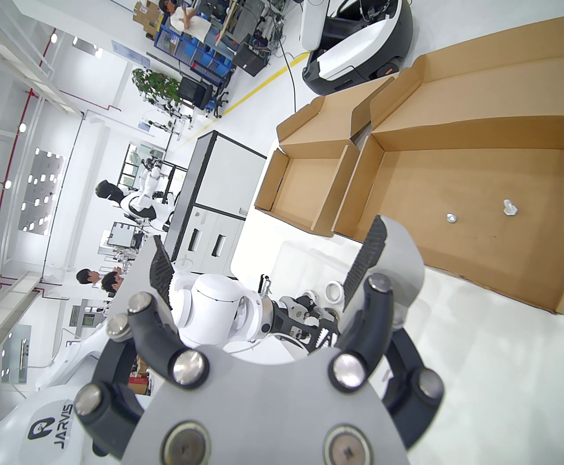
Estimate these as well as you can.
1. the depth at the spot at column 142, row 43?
12.2 ft.
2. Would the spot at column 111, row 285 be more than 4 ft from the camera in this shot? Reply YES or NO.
YES.
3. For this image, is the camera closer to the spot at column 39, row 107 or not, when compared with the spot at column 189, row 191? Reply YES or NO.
NO.
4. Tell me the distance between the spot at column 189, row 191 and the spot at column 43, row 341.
21.5 ft.
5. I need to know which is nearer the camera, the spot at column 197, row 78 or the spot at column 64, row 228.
The spot at column 197, row 78.
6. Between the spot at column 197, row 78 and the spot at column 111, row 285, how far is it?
13.7 ft.
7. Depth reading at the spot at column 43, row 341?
14.8 ft.
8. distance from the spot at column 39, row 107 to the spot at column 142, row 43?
9.4 ft.
